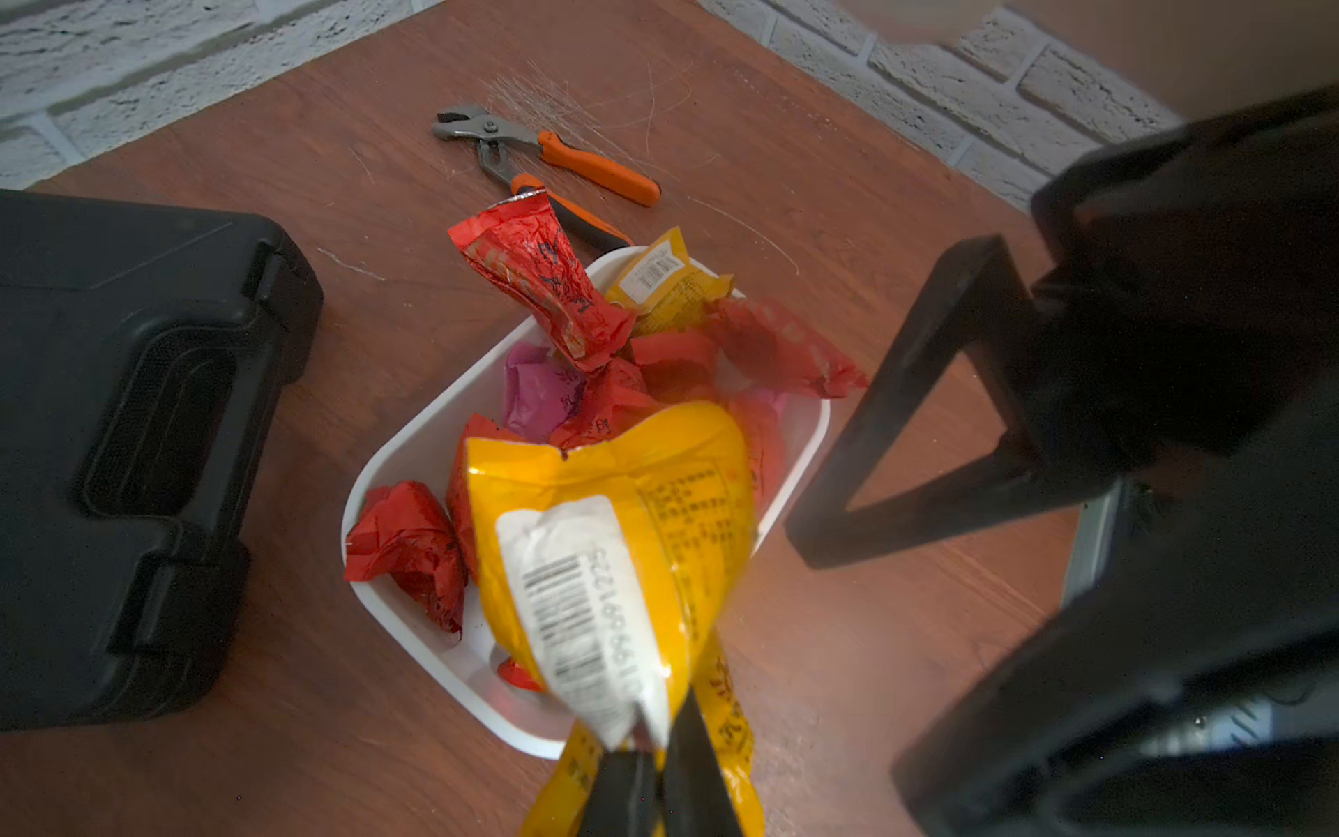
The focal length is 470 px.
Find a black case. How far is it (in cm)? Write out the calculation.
Pixel: (160, 306)
Edge pixels: (161, 206), (161, 713)
Apparent size = 713 − 206 = 507 px
True size ≈ 23.5 cm
Depth = focal length × true size / apparent size = 470 × 23.5 / 507 = 21.8 cm
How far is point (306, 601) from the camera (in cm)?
24.4
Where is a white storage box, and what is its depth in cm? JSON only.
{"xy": [541, 734], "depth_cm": 18.8}
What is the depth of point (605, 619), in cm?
7.4
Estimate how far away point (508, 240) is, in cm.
23.7
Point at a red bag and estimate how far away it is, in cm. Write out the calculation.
Pixel: (513, 242)
Edge pixels: (492, 207), (606, 362)
Apparent size = √((606 − 492)² + (362 − 207)²) = 192 px
True size ≈ 9.4 cm
Depth = focal length × true size / apparent size = 470 × 9.4 / 192 = 23.0 cm
